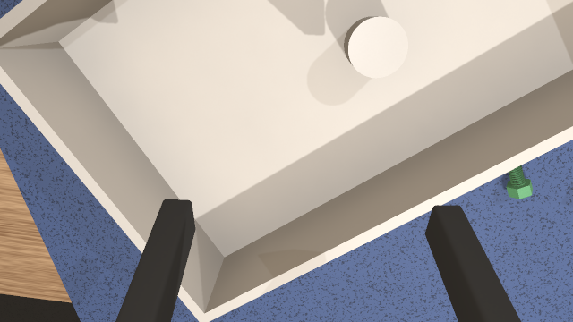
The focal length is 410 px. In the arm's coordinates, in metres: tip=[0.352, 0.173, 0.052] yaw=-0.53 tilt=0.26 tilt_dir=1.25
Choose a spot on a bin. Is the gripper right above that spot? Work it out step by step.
Bin: pixel (285, 118)
Spot straight below the gripper: (311, 130)
Offset right in the picture ≈ -0.017 m
Offset up in the picture ≈ 0.007 m
Picture right, in the arm's axes = (cos(yaw), sin(yaw)) = (cos(-0.53), sin(-0.53)) = (0.863, -0.506)
Picture up, in the arm's axes = (-sin(yaw), cos(yaw)) = (0.506, 0.863)
Move = offset right · picture right + offset up · picture up = -0.017 · (0.863, -0.506) + 0.007 · (0.506, 0.863) = (-0.011, 0.015) m
Target = tip + move = (0.352, 0.173) + (-0.011, 0.015) = (0.341, 0.188) m
Distance to move = √((-0.011)² + 0.015²) = 0.019 m
Lined up (within 0.02 m)? 0.019 < 0.02, so yes
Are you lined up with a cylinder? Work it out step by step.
Cylinder: pixel (376, 46)
Spot straight below the gripper: (311, 130)
Offset right in the picture ≈ 0.030 m
Offset up in the picture ≈ 0.051 m
Picture right, in the arm's axes = (cos(yaw), sin(yaw)) = (cos(-0.53), sin(-0.53)) = (0.863, -0.506)
Picture up, in the arm's axes = (-sin(yaw), cos(yaw)) = (0.506, 0.863)
Move = offset right · picture right + offset up · picture up = 0.030 · (0.863, -0.506) + 0.051 · (0.506, 0.863) = (0.052, 0.029) m
Target = tip + move = (0.352, 0.173) + (0.052, 0.029) = (0.404, 0.202) m
Distance to move = √(0.052² + 0.029²) = 0.060 m
Lined up (within 0.02 m)? 0.060 ≥ 0.02, so no
